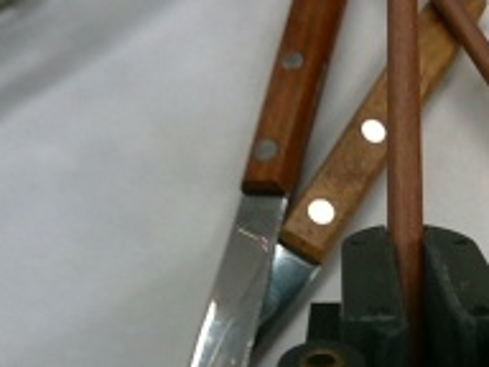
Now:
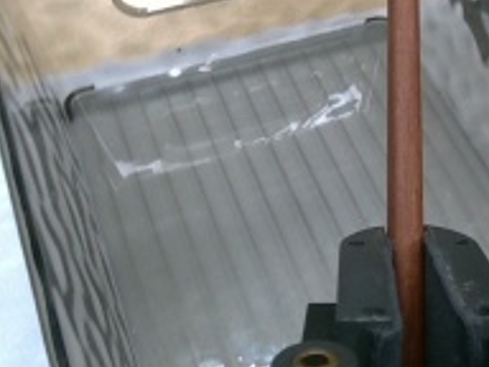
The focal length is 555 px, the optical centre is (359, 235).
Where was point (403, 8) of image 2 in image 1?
moved
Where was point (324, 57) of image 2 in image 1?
out of view
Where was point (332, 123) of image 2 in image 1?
out of view
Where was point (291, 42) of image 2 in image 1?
out of view
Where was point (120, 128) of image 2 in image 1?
out of view
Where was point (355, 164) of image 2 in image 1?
out of view
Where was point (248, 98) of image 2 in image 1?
out of view
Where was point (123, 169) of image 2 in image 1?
out of view
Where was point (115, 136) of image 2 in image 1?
out of view
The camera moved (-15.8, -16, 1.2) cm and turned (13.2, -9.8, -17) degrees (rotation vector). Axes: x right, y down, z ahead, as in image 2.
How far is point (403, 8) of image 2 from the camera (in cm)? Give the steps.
In image 1: it moved, so can't triangulate
Estimated depth ≈ 11.7 cm
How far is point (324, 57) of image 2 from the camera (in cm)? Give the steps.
In image 1: out of view, so can't triangulate
Estimated depth ≈ 24.5 cm
